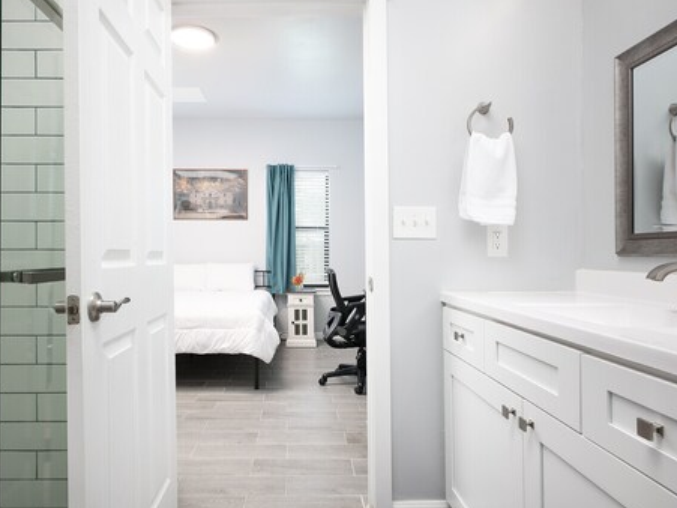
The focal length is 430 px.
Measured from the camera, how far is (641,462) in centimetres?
78

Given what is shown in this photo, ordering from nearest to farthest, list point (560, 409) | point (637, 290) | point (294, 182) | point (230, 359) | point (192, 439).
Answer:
point (560, 409), point (637, 290), point (192, 439), point (230, 359), point (294, 182)

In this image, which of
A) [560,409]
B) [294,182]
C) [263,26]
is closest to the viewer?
[560,409]

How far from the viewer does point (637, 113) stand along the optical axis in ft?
5.03

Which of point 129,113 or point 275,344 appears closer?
point 129,113

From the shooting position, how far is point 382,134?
167 centimetres

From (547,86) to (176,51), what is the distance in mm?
2878

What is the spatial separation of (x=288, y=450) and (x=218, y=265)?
305 centimetres

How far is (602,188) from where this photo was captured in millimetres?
1696

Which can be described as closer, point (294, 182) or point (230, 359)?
point (230, 359)

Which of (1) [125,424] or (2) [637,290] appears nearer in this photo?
(1) [125,424]

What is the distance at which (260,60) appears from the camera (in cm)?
369

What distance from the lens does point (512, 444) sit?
1190 millimetres

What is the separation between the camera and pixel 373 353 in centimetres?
168

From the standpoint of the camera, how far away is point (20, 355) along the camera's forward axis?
3.04ft

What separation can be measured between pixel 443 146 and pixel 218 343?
7.63 feet

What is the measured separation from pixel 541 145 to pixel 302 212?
388 cm

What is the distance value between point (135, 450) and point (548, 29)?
2.07 metres

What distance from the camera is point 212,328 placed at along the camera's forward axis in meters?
3.31

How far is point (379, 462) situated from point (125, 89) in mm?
1524

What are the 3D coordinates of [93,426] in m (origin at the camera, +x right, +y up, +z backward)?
(-0.53, -0.37, -0.89)

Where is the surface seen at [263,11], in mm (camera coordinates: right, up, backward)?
(-303, 957, -1702)

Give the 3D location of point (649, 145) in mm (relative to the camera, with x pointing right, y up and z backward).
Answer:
(974, 344, -1489)
